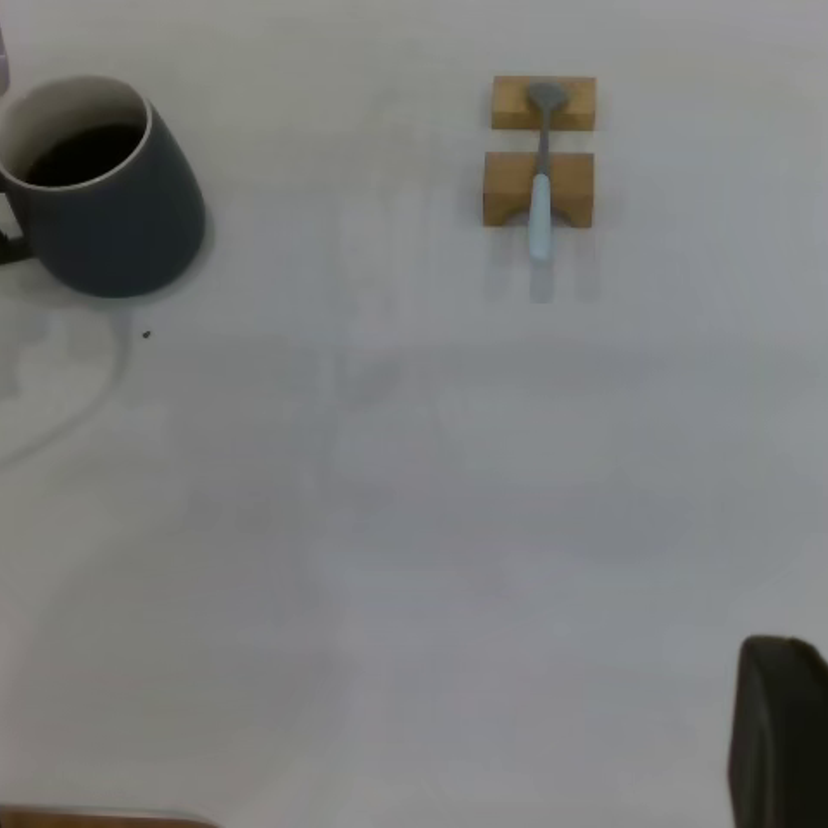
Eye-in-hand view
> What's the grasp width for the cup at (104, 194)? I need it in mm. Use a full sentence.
The cup at (104, 194) has a width of 86 millimeters.
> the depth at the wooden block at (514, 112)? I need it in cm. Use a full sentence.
The distance between the lens and the wooden block at (514, 112) is 61.5 centimeters.
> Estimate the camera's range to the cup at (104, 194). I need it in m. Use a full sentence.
The cup at (104, 194) is at a depth of 0.503 meters.
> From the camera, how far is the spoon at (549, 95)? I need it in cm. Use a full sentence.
The spoon at (549, 95) is at a depth of 61.3 centimeters.
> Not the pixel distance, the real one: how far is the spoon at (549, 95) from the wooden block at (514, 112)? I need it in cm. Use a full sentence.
The distance from the spoon at (549, 95) to the wooden block at (514, 112) is 2.2 centimeters.
